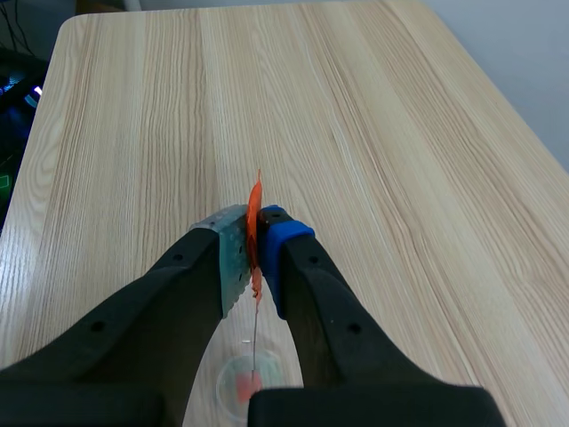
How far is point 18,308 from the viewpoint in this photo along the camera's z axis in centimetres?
28.4

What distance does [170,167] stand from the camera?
374mm

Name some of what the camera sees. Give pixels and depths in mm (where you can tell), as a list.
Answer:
- strip [253,342]: 278 mm
- clear beaker [227,391]

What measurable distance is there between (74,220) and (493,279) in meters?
0.402

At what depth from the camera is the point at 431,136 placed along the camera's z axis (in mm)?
418

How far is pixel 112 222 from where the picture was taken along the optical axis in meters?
0.334

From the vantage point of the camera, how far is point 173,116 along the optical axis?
1.369 feet

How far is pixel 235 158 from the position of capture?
1.265ft

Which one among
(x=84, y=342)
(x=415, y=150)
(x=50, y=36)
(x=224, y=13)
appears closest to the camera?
(x=84, y=342)

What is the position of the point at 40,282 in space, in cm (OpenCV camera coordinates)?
(-21.6, 6.1, 29.7)

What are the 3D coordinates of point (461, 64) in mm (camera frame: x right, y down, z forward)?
(252, -215, 502)

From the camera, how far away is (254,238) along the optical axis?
115mm

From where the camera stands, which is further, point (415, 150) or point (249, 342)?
point (415, 150)

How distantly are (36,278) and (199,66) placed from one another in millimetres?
325

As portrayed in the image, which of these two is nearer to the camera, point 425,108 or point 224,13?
point 425,108

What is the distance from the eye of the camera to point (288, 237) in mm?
99

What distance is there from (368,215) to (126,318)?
31.1cm

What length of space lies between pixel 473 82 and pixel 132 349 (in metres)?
0.547
